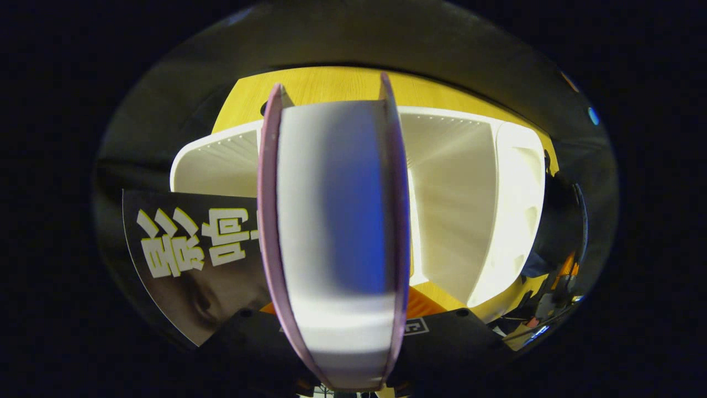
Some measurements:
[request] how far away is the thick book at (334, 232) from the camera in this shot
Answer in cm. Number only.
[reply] 6.6
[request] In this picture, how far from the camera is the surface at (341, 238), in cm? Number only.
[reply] 6.6
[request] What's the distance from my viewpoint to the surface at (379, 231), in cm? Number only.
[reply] 6.6
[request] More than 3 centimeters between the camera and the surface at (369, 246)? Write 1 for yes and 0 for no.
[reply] 1
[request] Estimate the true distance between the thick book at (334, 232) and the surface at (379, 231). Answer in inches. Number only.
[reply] 0.7
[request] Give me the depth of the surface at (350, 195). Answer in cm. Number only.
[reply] 6.6
